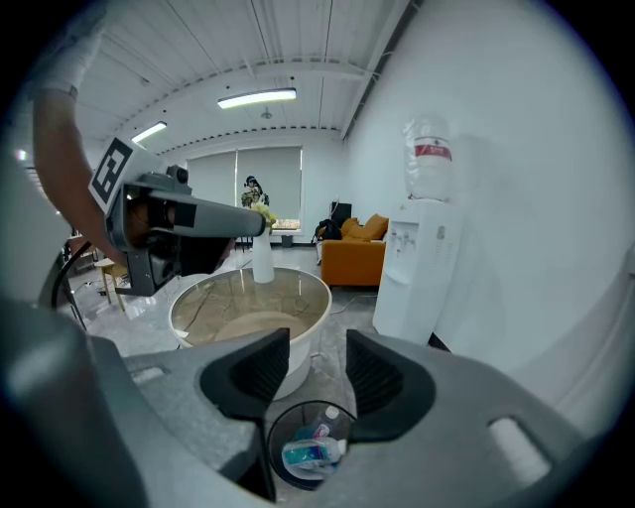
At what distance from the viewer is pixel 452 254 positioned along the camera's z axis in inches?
24.13

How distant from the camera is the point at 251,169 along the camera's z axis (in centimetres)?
343.7

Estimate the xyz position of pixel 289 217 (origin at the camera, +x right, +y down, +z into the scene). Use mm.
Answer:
(-782, -964, 3835)

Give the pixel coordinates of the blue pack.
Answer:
(309, 455)

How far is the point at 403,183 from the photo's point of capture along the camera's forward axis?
1150 mm

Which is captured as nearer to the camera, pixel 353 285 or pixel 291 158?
pixel 353 285

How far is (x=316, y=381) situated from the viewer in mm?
607

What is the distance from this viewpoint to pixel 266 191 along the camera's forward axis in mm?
3627

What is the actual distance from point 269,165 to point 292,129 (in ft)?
3.603

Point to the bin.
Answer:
[313,406]

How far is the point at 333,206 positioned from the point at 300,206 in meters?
1.098

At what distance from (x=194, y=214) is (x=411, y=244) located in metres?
0.791

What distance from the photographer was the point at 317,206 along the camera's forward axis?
3.694 meters

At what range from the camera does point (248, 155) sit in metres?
3.329

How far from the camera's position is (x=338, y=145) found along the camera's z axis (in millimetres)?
3305

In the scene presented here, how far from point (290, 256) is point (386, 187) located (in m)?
2.170

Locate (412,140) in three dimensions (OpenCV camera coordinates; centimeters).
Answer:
(48.9, -59.8, 59.6)

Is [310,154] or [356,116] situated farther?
[310,154]

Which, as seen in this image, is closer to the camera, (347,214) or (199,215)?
(199,215)
